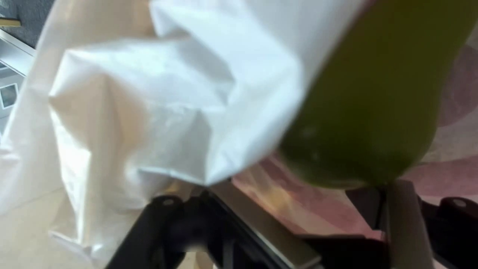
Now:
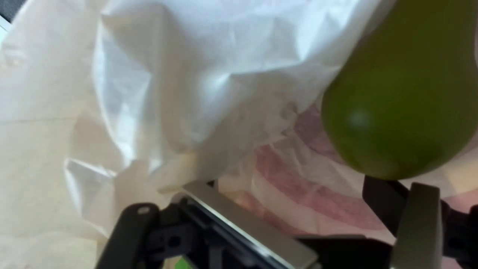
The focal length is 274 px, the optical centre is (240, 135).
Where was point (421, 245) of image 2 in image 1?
on the gripper
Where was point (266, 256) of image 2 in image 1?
on the gripper
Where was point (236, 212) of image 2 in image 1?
on the gripper
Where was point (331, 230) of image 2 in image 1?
hidden
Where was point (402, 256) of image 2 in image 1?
on the gripper
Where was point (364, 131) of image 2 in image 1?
moved
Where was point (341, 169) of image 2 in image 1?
hidden
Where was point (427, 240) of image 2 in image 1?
on the gripper
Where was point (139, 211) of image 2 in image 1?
on the gripper
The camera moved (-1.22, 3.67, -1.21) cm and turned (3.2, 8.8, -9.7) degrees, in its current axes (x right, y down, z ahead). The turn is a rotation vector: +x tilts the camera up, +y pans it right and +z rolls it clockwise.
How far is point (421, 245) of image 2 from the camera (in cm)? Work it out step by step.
In image 1: it moves with the camera, so can't triangulate
Estimated depth ≈ 8.1 cm
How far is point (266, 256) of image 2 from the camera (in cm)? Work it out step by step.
In image 1: it moves with the camera, so can't triangulate
Estimated depth ≈ 7.6 cm
